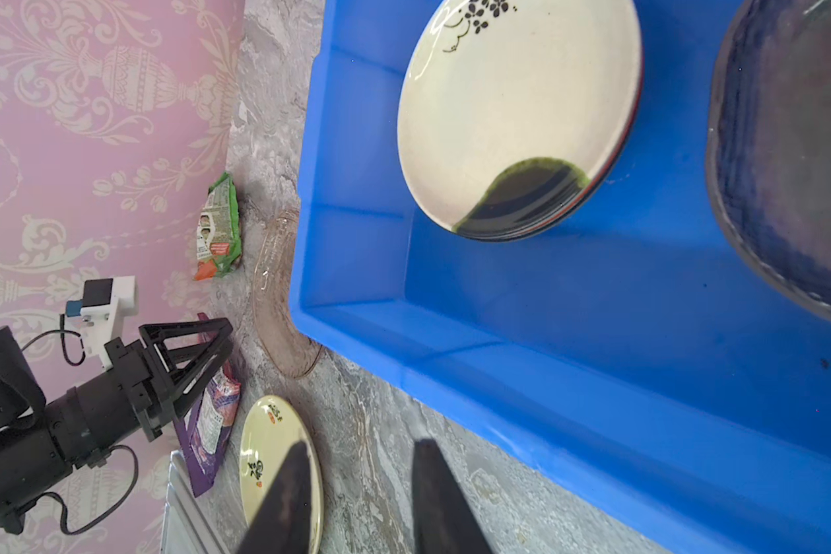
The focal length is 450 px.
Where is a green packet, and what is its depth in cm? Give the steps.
Position in the image: (217, 223)
Endpoints: (217, 274), (222, 175)
Size in the image = sqrt((222 - 217)**2 + (274 - 175)**2) = 99 px
Actual size ~ 12.1 cm
Depth = focal length * actual size / size in the image = 450 * 12.1 / 99 = 55.0 cm
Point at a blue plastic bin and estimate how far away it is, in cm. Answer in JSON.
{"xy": [785, 443], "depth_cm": 17.5}
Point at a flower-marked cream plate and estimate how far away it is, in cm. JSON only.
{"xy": [525, 66], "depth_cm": 25.0}
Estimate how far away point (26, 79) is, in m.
0.541
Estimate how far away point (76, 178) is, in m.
0.583
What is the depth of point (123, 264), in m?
0.630
